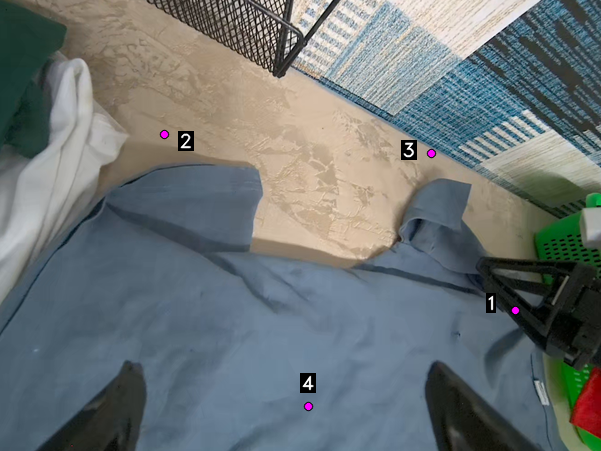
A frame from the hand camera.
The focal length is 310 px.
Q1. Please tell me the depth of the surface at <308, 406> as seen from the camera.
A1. 259mm

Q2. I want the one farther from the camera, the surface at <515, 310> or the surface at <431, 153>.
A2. The surface at <431, 153>

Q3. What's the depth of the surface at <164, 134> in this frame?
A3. 251mm

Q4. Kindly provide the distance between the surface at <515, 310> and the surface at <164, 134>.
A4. 369mm

